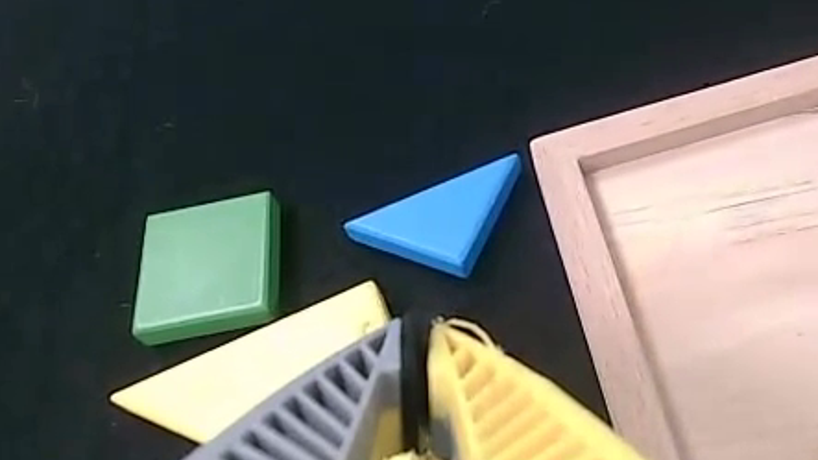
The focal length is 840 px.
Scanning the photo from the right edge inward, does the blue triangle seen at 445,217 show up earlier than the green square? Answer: Yes
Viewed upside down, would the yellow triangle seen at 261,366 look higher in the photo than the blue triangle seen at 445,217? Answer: Yes
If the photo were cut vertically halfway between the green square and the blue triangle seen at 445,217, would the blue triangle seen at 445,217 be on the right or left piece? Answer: Right
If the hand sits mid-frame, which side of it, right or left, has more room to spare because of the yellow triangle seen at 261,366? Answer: Right
